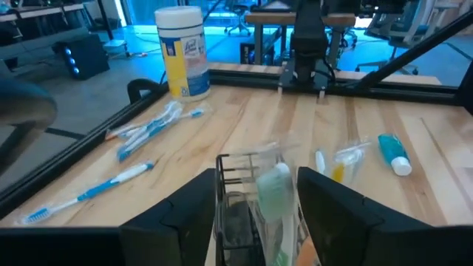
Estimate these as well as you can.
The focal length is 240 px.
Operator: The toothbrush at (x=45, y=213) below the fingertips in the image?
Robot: yes
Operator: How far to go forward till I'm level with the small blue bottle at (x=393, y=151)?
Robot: 10.3 inches
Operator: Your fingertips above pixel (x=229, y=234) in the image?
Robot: yes
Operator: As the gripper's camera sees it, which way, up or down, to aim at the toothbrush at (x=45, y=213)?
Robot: down
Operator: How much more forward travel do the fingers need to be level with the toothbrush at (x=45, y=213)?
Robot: 7.1 inches
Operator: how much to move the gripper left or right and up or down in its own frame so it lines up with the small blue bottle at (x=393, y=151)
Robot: 9.6 inches to the right, 4.0 inches down
